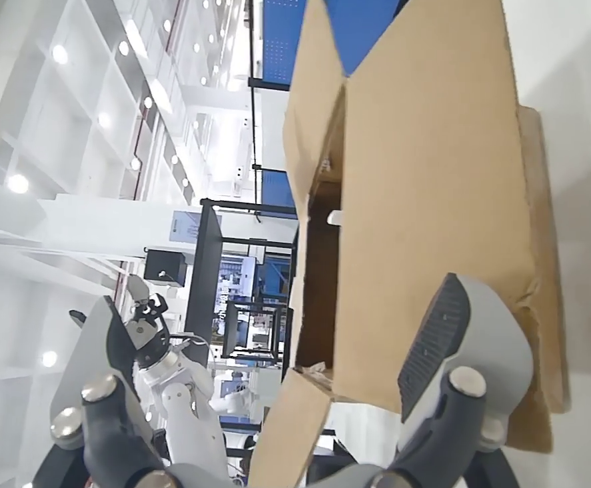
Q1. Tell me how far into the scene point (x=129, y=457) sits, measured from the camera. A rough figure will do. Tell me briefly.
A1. In this image, the depth of point (x=129, y=457) is roughly 6 cm.

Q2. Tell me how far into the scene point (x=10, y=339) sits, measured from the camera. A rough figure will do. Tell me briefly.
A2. In this image, the depth of point (x=10, y=339) is roughly 371 cm.

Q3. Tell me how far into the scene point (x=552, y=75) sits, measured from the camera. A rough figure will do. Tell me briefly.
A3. In this image, the depth of point (x=552, y=75) is roughly 25 cm.

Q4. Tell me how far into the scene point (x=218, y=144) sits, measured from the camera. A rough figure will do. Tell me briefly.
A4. In this image, the depth of point (x=218, y=144) is roughly 641 cm.

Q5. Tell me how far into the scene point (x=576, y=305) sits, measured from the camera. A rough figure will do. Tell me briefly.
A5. In this image, the depth of point (x=576, y=305) is roughly 22 cm.

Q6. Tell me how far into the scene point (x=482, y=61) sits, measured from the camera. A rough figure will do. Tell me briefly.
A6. In this image, the depth of point (x=482, y=61) is roughly 13 cm.

